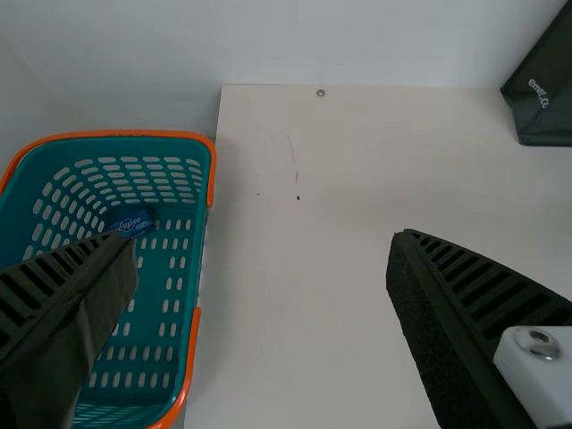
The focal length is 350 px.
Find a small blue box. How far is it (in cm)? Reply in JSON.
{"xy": [136, 223], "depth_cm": 61.1}
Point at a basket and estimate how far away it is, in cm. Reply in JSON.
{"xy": [66, 187], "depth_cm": 52.7}
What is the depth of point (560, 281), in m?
0.45
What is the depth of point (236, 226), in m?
0.48
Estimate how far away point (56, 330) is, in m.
0.07
